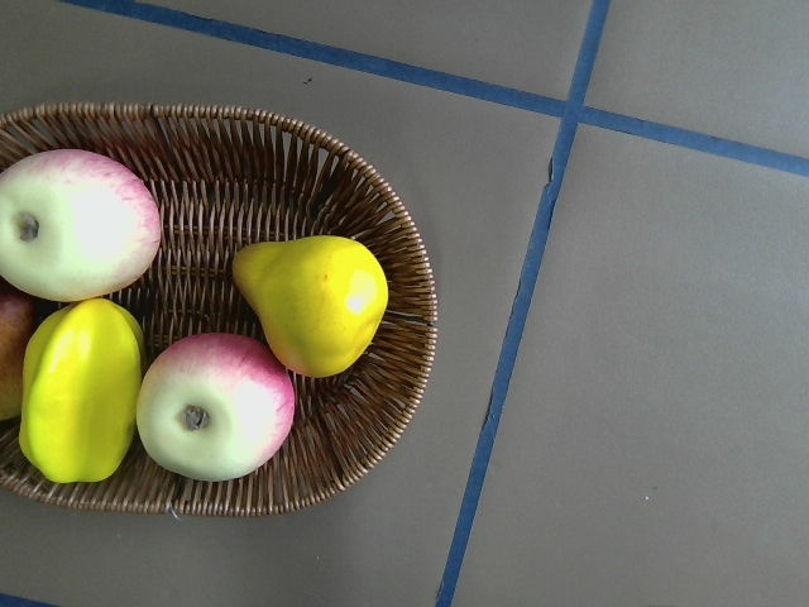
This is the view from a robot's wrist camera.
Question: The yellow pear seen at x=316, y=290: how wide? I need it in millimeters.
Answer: approx. 70 mm

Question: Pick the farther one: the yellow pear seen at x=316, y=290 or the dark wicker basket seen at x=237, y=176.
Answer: the dark wicker basket

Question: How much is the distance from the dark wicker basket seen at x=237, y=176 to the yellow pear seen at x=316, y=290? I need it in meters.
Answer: approx. 0.108 m

